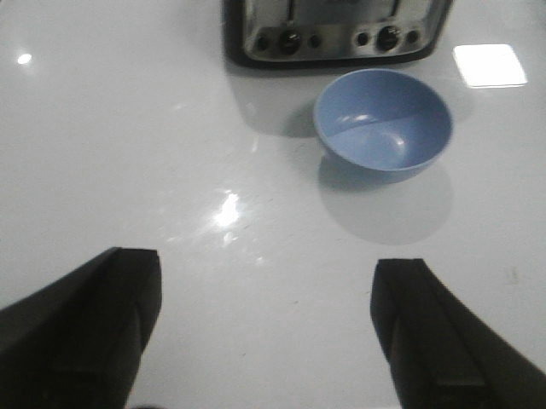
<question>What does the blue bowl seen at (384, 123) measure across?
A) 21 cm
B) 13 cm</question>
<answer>B</answer>
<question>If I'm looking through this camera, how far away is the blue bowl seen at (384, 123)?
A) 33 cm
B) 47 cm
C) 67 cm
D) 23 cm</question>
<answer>B</answer>
